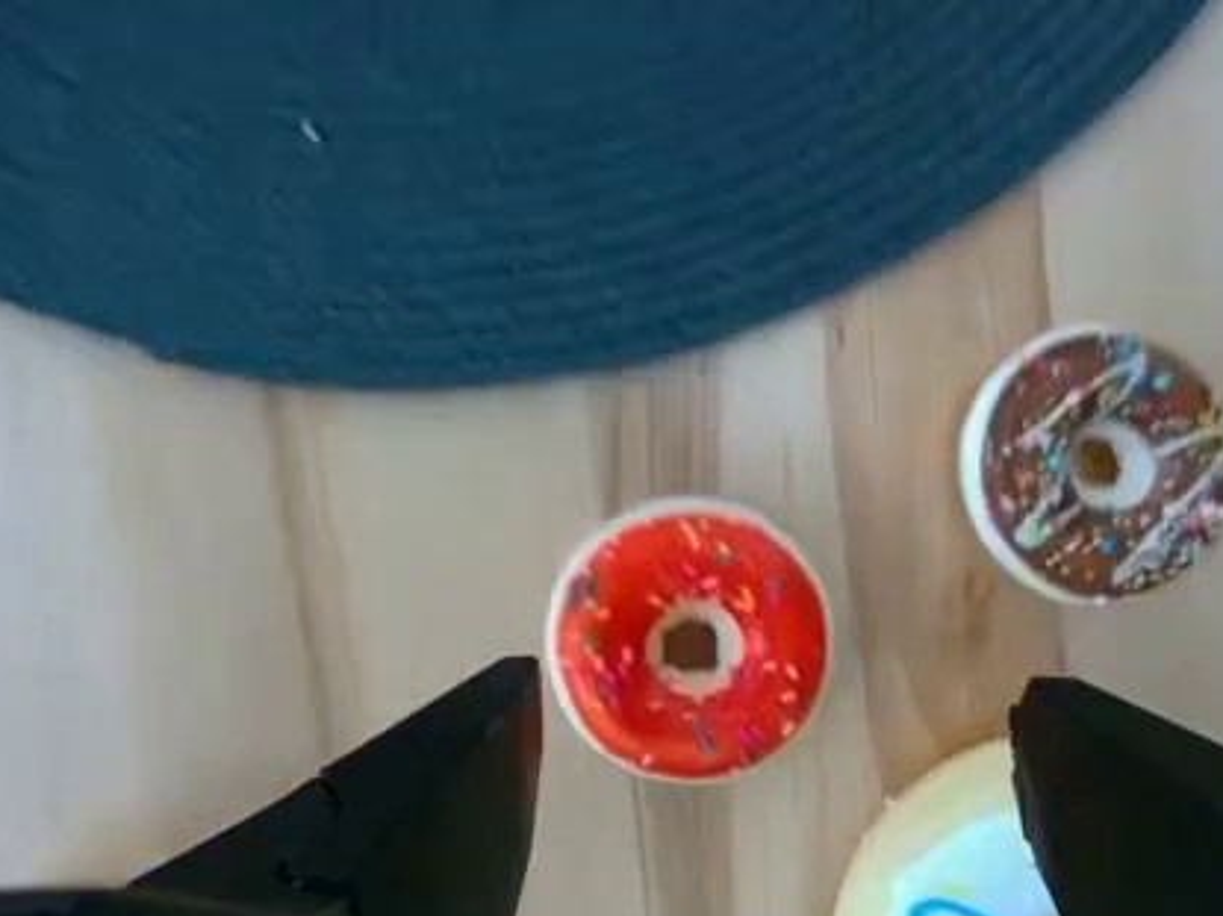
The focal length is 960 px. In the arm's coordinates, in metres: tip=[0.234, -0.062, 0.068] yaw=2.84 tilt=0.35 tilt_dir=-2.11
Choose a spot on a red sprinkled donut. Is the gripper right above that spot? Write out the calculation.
Red sprinkled donut: pixel (694, 640)
Where the gripper would land: (736, 651)
Gap right in the image: about -0.007 m
Gap up in the image: about 0.001 m
Image right, in the arm's axes = (cos(yaw), sin(yaw)) = (cos(2.84), sin(2.84)) = (-0.955, 0.297)
Image up, in the arm's axes = (-sin(yaw), cos(yaw)) = (-0.297, -0.955)
Move = gap right * image right + gap up * image up = -0.007 * (-0.955, 0.297) + 0.001 * (-0.297, -0.955) = (0.006, -0.003) m
Goal = tip + move = (0.234, -0.062) + (0.006, -0.003) = (0.240, -0.065) m
Distance to move = sqrt(0.006^2 + (-0.003)^2) = 0.007 m
Lined up (within 0.02 m)? 0.007 < 0.02, so yes
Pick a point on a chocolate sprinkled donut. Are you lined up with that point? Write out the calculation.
Chocolate sprinkled donut: pixel (1106, 463)
Where the gripper would land: (736, 651)
Gap right in the image: about 0.068 m
Gap up in the image: about 0.032 m
Image right, in the arm's axes = (cos(yaw), sin(yaw)) = (cos(2.84), sin(2.84)) = (-0.955, 0.297)
Image up, in the arm's axes = (-sin(yaw), cos(yaw)) = (-0.297, -0.955)
Move = gap right * image right + gap up * image up = 0.068 * (-0.955, 0.297) + 0.032 * (-0.297, -0.955) = (-0.074, -0.010) m
Goal = tip + move = (0.234, -0.062) + (-0.074, -0.010) = (0.160, -0.072) m
Distance to move = sqrt((-0.074)^2 + (-0.010)^2) = 0.075 m
Lined up (within 0.02 m)? 0.075 >= 0.02, so no
